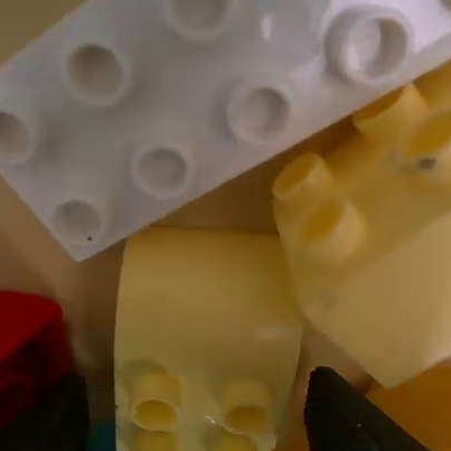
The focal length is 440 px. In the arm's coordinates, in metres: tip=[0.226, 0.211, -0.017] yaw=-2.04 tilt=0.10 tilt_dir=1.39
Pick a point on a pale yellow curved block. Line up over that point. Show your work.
Pale yellow curved block: pixel (206, 311)
Spot straight below the gripper: (198, 395)
Offset right in the picture ≈ 0.003 m
Offset up in the picture ≈ 0.028 m
Picture right, in the arm's axes = (cos(yaw), sin(yaw)) = (cos(-2.04), sin(-2.04)) = (-0.452, -0.892)
Picture up, in the arm's axes = (-sin(yaw), cos(yaw)) = (0.892, -0.452)
Move = offset right × picture right + offset up × picture up = 0.003 × (-0.452, -0.892) + 0.028 × (0.892, -0.452) = (0.024, -0.015) m
Target = tip + move = (0.226, 0.211) + (0.024, -0.015) = (0.250, 0.196) m
Length of the move = √(0.024² + (-0.015)²) = 0.028 m
Lined up before the move (within 0.02 m)? 0.028 ≥ 0.02, so no
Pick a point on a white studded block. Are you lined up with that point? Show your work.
White studded block: pixel (165, 100)
Spot straight below the gripper: (198, 395)
Offset right in the picture ≈ -0.004 m
Offset up in the picture ≈ 0.062 m
Picture right, in the arm's axes = (cos(yaw), sin(yaw)) = (cos(-2.04), sin(-2.04)) = (-0.452, -0.892)
Picture up, in the arm's axes = (-sin(yaw), cos(yaw)) = (0.892, -0.452)
Move = offset right × picture right + offset up × picture up = -0.004 × (-0.452, -0.892) + 0.062 × (0.892, -0.452) = (0.057, -0.024) m
Target = tip + move = (0.226, 0.211) + (0.057, -0.024) = (0.283, 0.187) m
Length of the move = √(0.057² + (-0.024)²) = 0.062 m
Lined up (within 0.02 m)? 0.062 ≥ 0.02, so no
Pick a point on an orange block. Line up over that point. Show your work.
Orange block: pixel (449, 416)
Spot straight below the gripper: (198, 395)
Offset right in the picture ≈ 0.051 m
Offset up in the picture ≈ 0.001 m
Picture right, in the arm's axes = (cos(yaw), sin(yaw)) = (cos(-2.04), sin(-2.04)) = (-0.452, -0.892)
Picture up, in the arm's axes = (-sin(yaw), cos(yaw)) = (0.892, -0.452)
Move = offset right × picture right + offset up × picture up = 0.051 × (-0.452, -0.892) + 0.001 × (0.892, -0.452) = (-0.022, -0.046) m
Target = tip + move = (0.226, 0.211) + (-0.022, -0.046) = (0.204, 0.165) m
Length of the move = √((-0.022)² + (-0.046)²) = 0.051 m
Lined up before the move (within 0.02 m)? 0.051 ≥ 0.02, so no
